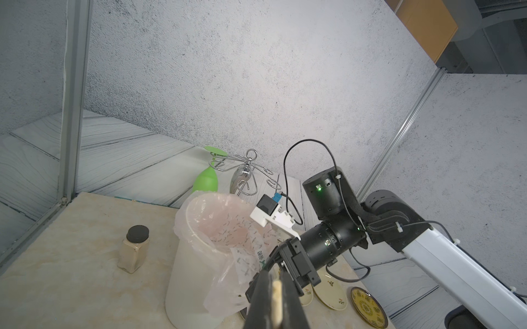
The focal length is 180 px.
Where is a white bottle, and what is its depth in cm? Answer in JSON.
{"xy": [134, 247], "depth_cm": 41.9}
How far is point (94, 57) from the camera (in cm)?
48.0
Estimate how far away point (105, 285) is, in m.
0.405
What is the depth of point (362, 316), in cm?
65.9
